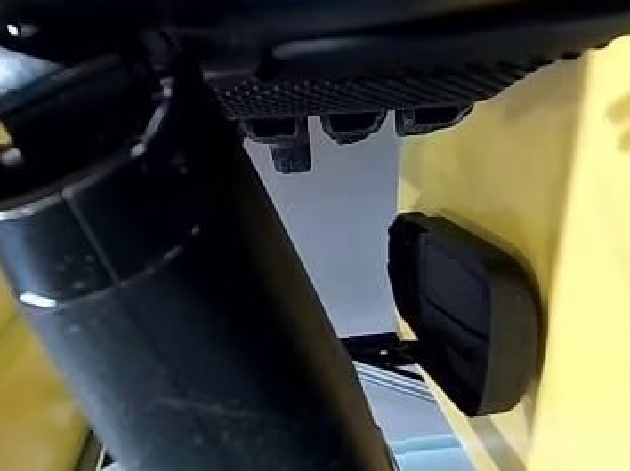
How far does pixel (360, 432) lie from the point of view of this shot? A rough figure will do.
3 inches.
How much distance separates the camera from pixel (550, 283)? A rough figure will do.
15 inches.
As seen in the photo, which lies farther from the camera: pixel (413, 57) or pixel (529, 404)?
Pixel (529, 404).
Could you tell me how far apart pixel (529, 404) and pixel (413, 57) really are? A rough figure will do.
17 inches.
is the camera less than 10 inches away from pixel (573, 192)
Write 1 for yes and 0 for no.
0
